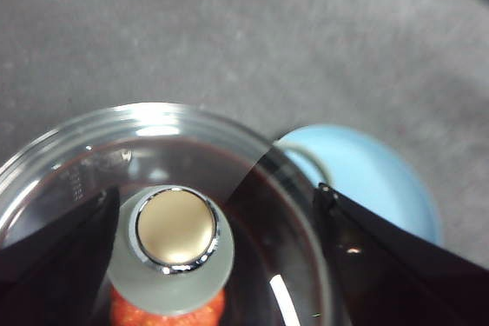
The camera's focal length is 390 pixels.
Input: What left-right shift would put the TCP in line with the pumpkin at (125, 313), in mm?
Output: 46 millimeters to the left
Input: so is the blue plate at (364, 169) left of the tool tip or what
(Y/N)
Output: N
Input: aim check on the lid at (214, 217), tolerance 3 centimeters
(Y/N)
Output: N
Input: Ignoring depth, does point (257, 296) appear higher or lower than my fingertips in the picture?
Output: lower
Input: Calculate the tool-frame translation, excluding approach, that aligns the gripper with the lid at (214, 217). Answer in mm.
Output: 2 millimeters to the left, 48 millimeters down
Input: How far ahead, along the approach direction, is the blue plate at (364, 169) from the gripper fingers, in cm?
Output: 31 centimeters
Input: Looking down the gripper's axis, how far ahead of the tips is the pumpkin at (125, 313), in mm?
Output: 38 millimeters
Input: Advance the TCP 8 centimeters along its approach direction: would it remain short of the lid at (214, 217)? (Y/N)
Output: N
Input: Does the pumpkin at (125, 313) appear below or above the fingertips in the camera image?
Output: below
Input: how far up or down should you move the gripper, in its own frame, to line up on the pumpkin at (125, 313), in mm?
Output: 91 millimeters down
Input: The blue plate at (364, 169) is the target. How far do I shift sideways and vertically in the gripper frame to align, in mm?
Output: 177 millimeters to the right, 153 millimeters down
